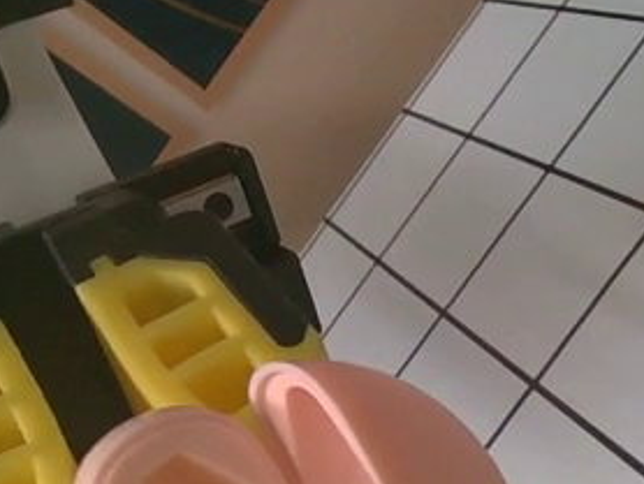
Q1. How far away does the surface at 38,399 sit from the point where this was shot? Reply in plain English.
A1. It's about 5 inches away.

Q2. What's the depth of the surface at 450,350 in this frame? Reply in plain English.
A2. That's 19 inches.

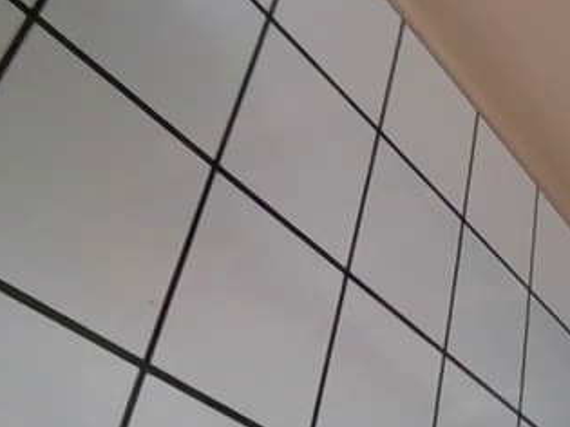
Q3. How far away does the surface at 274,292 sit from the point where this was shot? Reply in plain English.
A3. It's about 13 inches away.

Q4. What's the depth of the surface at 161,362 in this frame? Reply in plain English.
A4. That's 11 inches.

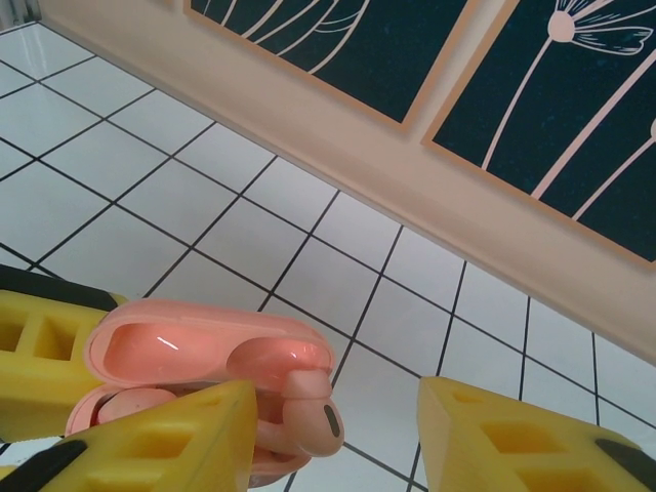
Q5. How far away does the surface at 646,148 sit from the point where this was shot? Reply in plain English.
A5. It's about 16 inches away.

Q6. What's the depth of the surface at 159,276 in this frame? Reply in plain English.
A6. That's 16 inches.

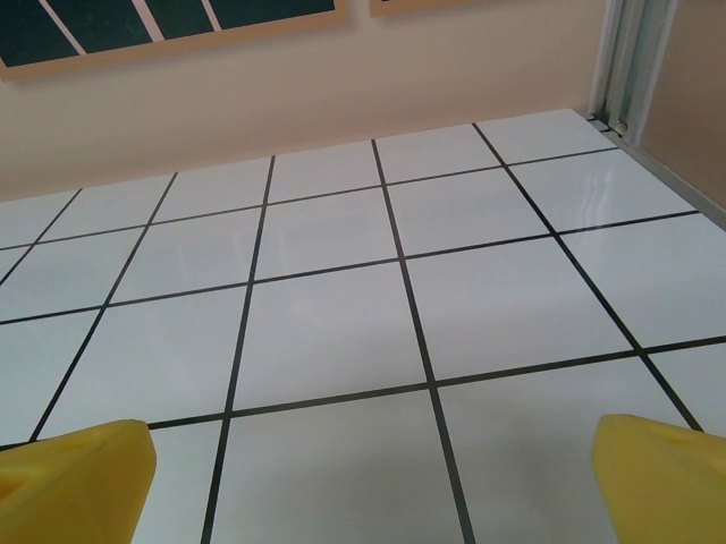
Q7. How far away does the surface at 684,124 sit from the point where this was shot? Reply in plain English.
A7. It's about 15 inches away.

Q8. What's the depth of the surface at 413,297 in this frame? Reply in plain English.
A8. That's 10 inches.

